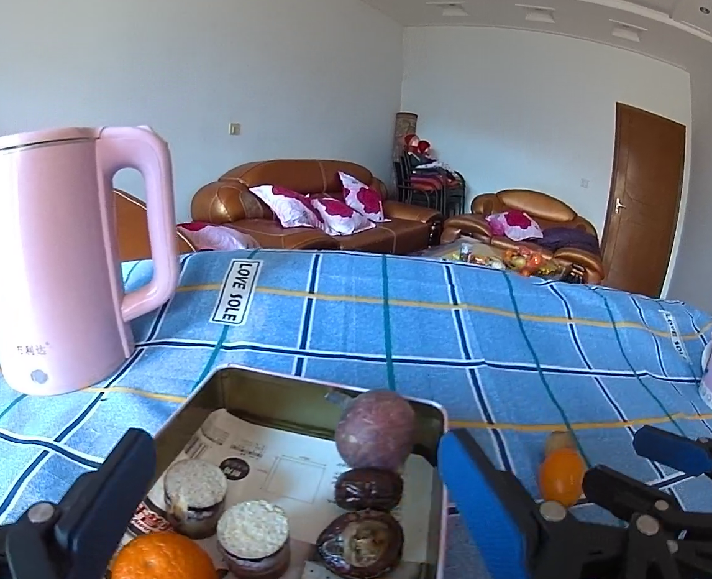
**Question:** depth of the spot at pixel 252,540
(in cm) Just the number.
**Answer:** 13.3

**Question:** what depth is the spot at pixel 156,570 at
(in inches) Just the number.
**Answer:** 4.0

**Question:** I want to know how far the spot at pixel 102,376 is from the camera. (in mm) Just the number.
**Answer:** 266

